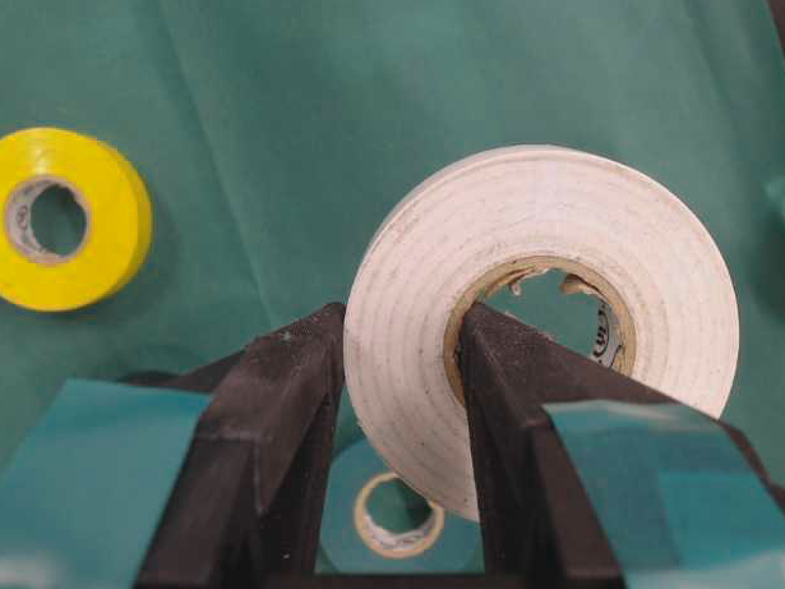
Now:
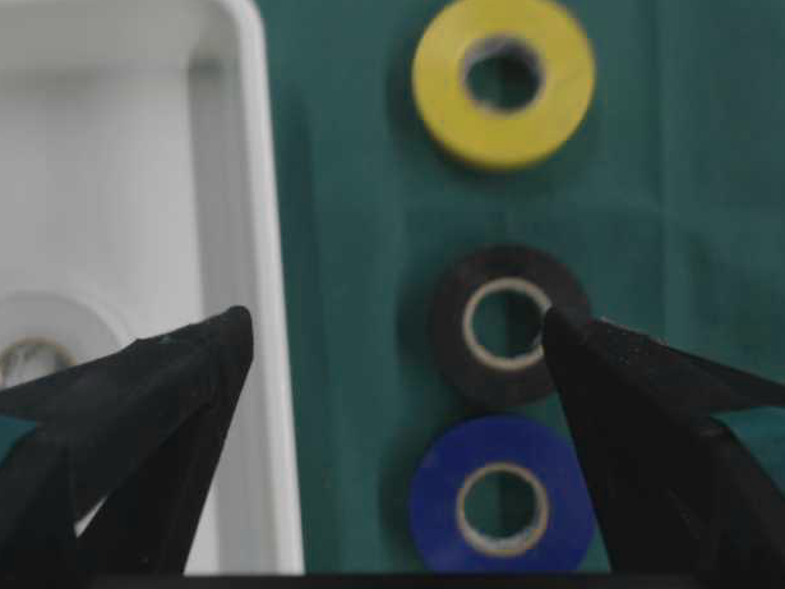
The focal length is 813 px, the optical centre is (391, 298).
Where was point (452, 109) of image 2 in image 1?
[12, 268]
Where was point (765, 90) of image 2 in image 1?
[320, 138]
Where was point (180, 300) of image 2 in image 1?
out of view
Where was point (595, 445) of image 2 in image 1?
on the gripper
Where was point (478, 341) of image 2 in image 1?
hidden
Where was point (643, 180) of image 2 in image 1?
[232, 266]
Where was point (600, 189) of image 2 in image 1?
[194, 287]
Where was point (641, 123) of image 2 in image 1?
[211, 210]
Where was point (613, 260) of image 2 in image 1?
[228, 350]
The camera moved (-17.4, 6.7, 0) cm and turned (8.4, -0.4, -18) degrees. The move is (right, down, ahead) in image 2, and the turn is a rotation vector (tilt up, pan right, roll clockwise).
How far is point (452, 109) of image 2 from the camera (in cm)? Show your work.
In image 1: (12, 268)
Lens distortion: small
With the camera's turn undone = (12, 268) rotated by (-8.4, 0.4, 18) degrees = (30, 271)
Shift in x = 30 - 452 = -422 px
Pixels from centre = 30 - 391 = -361 px
Depth = (focal length * move right - pixels from centre * move ahead) / shift = (813 * (-17.4) - (-361) * 0) / (-422) = (-14146.2 - 0) / (-422) = -14146.2 / (-422) = 33.5 cm
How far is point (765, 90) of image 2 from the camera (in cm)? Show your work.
In image 1: (320, 138)
Lens distortion: small
With the camera's turn undone = (320, 138) rotated by (-8.4, 0.4, 18) degrees = (360, 244)
Shift in x = 360 - 765 = -405 px
Pixels from centre = 360 - 391 = -31 px
Depth = (focal length * move right - pixels from centre * move ahead) / shift = (813 * (-17.4) - (-31) * 0) / (-405) = (-14146.2 - 0) / (-405) = -14146.2 / (-405) = 34.9 cm
